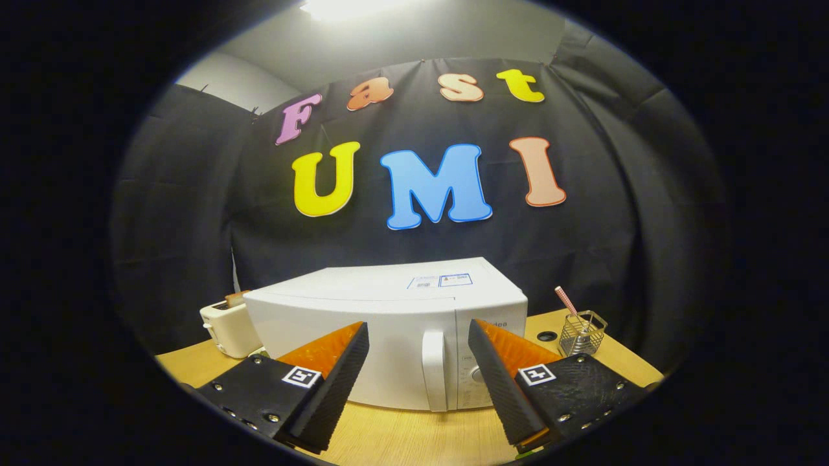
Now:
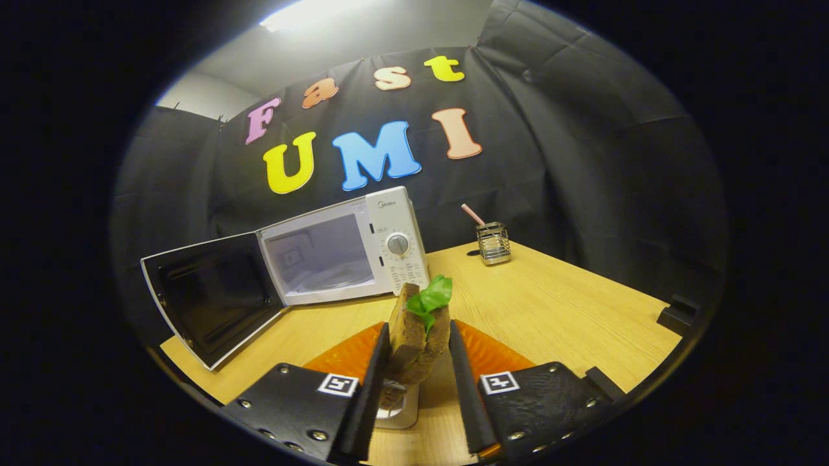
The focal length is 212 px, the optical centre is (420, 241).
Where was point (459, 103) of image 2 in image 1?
[541, 132]
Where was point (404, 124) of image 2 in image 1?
[476, 150]
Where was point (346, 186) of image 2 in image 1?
[392, 223]
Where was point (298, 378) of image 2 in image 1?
on the gripper
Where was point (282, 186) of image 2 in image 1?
[310, 206]
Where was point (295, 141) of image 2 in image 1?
[333, 151]
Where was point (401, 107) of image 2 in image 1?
[472, 126]
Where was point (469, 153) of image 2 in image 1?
[551, 201]
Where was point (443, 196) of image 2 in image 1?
[515, 253]
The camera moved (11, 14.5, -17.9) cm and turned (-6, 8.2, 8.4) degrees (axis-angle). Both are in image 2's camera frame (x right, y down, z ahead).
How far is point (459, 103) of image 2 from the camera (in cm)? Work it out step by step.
Same point in image 1: (541, 132)
Lens distortion: too large to triangulate
Estimated depth ≈ 76.2 cm
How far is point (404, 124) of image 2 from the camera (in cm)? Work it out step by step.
Same point in image 1: (476, 150)
Lens distortion: too large to triangulate
Estimated depth ≈ 77.9 cm
